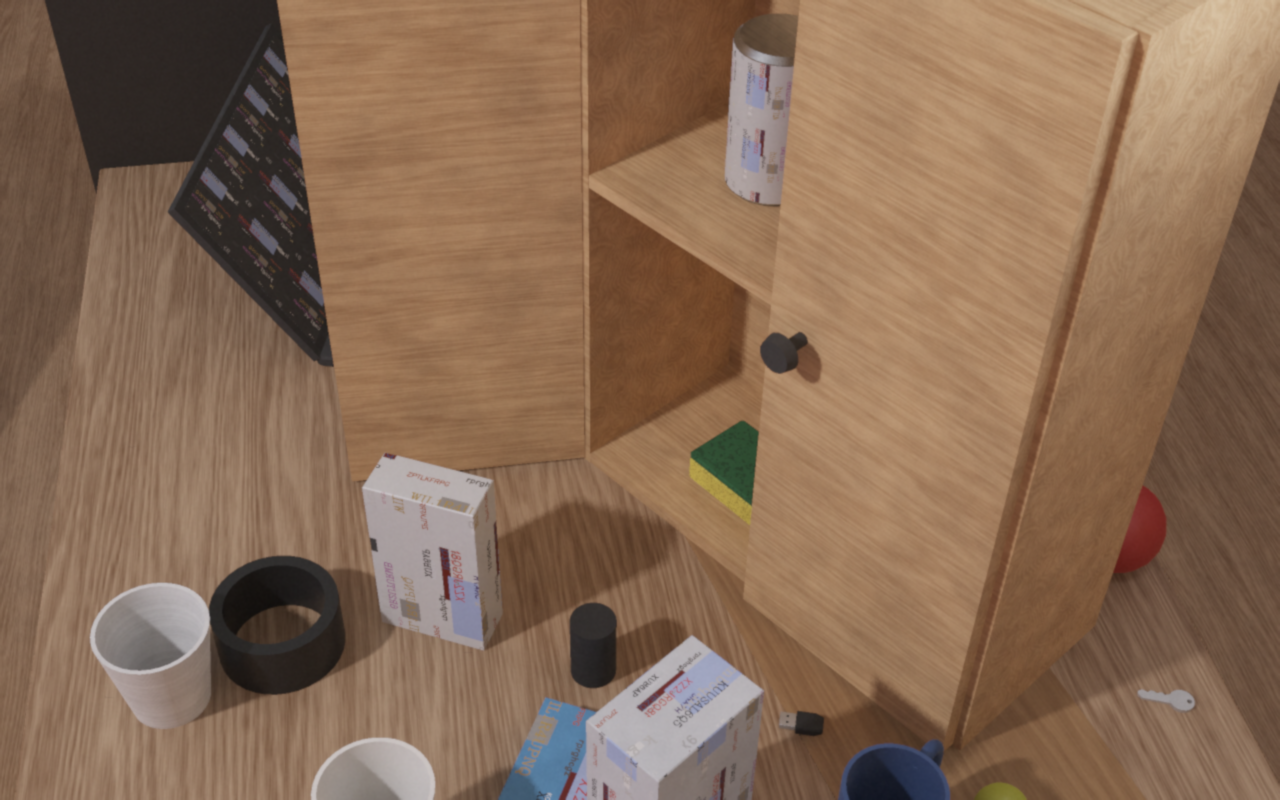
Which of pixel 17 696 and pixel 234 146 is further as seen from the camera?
pixel 17 696

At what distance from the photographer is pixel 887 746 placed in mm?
1040

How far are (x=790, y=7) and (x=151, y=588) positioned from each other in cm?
63.3

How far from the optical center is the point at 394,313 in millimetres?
1219

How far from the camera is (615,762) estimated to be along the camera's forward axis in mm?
963

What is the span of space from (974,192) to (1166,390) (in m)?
0.278

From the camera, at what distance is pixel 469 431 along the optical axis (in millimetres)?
1317

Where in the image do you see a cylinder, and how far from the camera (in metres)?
(593, 645), 1.151 metres

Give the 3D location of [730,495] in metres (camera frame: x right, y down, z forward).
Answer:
(0.074, 0.078, 1.294)

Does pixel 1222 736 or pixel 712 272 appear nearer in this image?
pixel 1222 736

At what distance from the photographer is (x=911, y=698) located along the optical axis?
3.735 ft

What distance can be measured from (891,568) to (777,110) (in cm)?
32.3

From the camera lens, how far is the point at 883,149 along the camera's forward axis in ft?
2.942

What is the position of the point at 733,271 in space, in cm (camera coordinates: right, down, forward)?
(6.4, -8.8, 108.1)

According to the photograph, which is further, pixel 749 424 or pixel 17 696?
pixel 17 696

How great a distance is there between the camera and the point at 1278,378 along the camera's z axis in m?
2.858

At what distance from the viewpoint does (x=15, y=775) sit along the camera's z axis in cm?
220.4

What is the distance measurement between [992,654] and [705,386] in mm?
424
